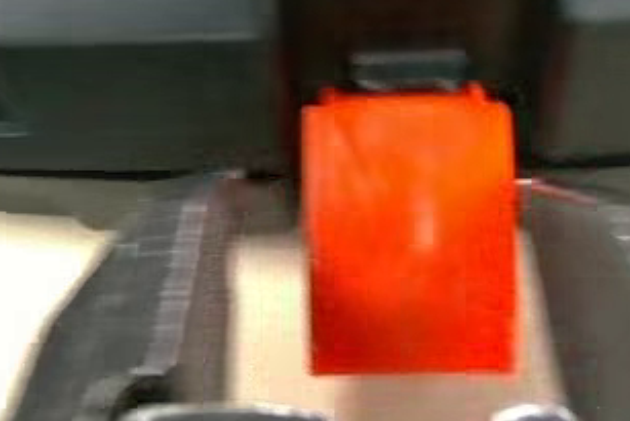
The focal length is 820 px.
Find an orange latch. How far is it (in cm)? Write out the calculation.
Location: (413, 224)
Edge pixels: (406, 93), (414, 374)
Size in pixels = sqrt((414 - 406)**2 + (374 - 93)**2) = 281 px
Actual size ~ 3.7 cm
Depth = focal length * actual size / size in pixels = 820 * 3.7 / 281 = 10.8 cm
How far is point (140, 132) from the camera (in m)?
0.116
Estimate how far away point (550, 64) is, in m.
0.102
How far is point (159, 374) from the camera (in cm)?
6.5
